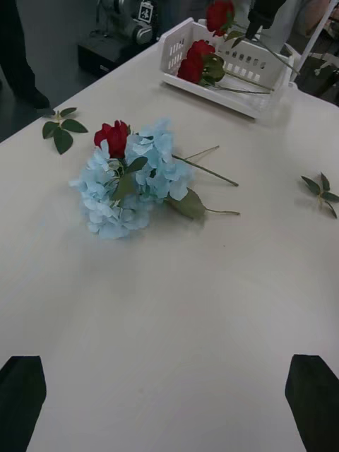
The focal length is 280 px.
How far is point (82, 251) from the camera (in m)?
0.438
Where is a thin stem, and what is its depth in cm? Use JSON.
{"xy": [199, 167], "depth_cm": 61.3}
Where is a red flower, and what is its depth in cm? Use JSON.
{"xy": [116, 138], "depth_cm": 50.6}
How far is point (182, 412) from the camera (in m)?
0.333
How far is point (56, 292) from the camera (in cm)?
39.0
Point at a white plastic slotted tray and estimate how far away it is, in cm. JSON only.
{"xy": [247, 60], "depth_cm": 90.3}
